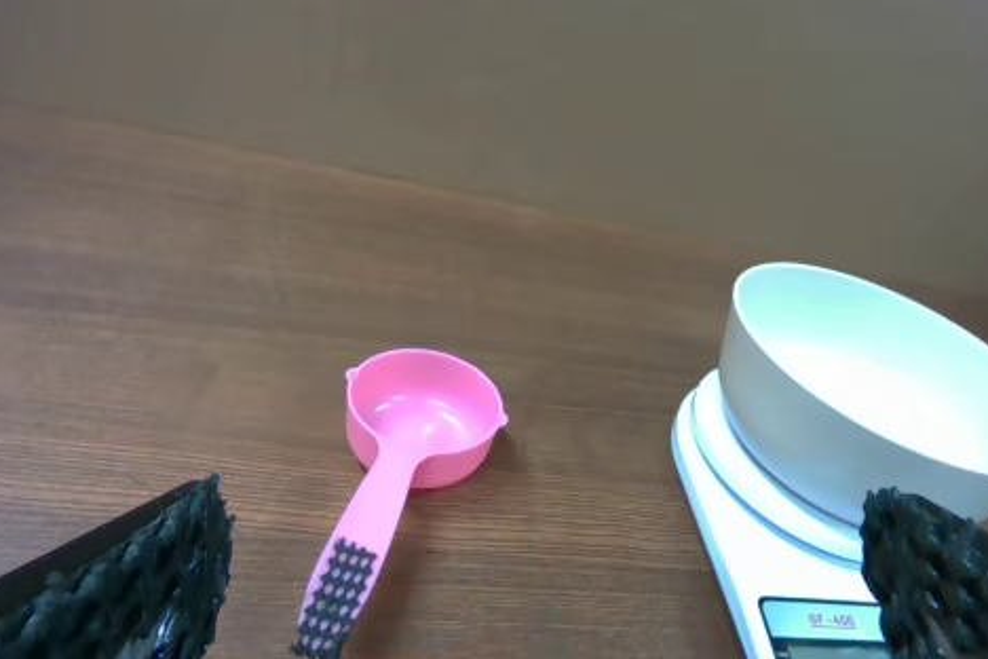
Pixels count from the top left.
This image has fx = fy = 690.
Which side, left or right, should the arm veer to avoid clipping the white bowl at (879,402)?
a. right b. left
b
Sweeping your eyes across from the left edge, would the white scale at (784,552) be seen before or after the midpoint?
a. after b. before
a
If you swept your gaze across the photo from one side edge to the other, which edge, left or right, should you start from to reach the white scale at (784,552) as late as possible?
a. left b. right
a
